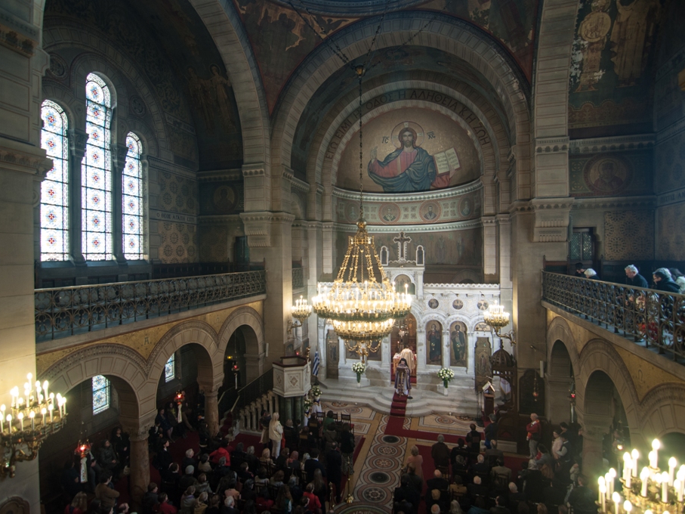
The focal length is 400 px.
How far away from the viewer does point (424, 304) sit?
17718 millimetres

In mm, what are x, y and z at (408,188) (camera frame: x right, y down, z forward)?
(3401, -3530, 20902)

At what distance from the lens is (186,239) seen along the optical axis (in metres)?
14.7

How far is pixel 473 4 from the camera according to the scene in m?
11.6

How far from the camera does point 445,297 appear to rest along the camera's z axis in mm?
17527

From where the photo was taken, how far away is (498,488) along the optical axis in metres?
7.45

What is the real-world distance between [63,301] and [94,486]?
4404mm

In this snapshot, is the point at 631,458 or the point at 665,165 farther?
the point at 665,165

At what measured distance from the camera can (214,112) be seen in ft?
47.2

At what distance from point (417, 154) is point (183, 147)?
1128cm

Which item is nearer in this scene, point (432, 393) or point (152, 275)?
point (152, 275)

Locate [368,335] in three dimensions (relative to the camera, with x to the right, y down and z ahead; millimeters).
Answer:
(549, 1658, 8561)

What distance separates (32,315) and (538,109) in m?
11.8

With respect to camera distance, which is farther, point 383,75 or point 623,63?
point 383,75

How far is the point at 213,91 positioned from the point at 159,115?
202cm

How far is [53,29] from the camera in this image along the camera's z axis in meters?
9.67

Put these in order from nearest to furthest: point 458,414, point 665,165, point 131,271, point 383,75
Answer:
point 665,165 → point 131,271 → point 458,414 → point 383,75

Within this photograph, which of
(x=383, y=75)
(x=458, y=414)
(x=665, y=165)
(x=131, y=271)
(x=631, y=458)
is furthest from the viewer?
(x=383, y=75)

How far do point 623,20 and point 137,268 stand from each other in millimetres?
14448

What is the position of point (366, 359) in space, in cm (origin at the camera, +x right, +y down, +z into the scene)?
(106, 459, 1809)

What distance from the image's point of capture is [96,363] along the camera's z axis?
7405mm

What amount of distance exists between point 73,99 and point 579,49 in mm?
12892

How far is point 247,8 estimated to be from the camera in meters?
11.7
